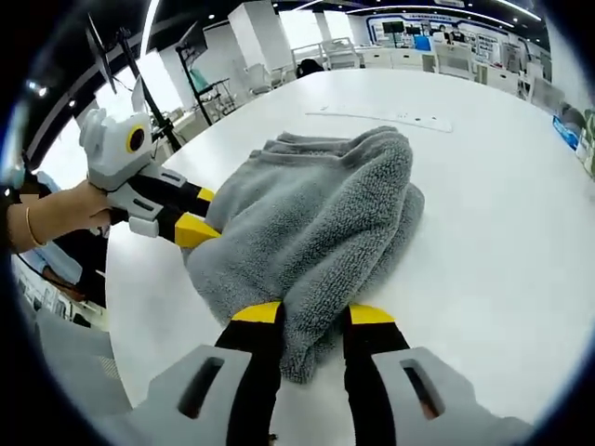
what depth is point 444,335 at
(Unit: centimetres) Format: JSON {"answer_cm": 8.7}
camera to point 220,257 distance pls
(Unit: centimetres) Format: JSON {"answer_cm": 13.8}
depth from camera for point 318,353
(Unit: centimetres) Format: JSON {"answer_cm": 10.4}
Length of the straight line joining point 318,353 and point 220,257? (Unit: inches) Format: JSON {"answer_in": 3.9}
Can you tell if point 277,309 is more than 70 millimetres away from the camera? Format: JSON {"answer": true}
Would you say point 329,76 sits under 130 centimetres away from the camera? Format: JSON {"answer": true}
